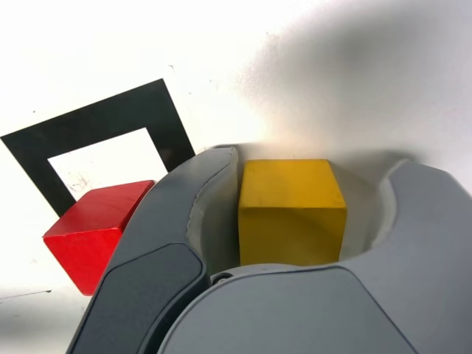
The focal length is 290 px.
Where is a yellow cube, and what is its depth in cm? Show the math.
Position in the image: (290, 211)
Endpoints: (238, 212), (346, 212)
Size in the image = 346 - 238 = 108 px
True size ~ 3.9 cm
Distance = focal length * true size / size in the image = 290 * 3.9 / 108 = 10.5 cm
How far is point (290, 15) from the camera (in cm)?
11.0
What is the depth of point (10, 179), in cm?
16.3
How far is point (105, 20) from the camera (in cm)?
11.7
